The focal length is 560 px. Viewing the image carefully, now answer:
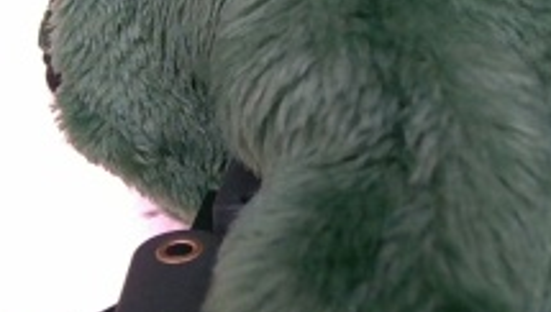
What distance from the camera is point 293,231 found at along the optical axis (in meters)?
0.065

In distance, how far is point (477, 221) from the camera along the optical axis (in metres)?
0.060

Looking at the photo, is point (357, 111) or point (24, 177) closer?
point (357, 111)

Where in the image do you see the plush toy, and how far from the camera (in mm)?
[398, 75], 66 mm

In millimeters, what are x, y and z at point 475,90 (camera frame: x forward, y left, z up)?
(63, -24, 8)

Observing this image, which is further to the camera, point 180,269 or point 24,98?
point 24,98

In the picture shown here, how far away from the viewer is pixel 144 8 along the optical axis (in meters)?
0.089

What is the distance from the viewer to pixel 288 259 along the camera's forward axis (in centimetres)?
6.4

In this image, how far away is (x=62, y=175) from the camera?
0.185 m

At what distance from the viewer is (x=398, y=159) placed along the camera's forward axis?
0.209 feet

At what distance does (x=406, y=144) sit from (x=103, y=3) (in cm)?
5.6

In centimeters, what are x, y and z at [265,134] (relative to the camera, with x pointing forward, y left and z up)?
(7.3, 0.1, 0.3)

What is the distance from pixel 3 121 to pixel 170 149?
0.118 m

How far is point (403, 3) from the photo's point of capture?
0.067m

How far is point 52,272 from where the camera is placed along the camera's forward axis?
177 mm

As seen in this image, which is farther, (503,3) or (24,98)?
(24,98)
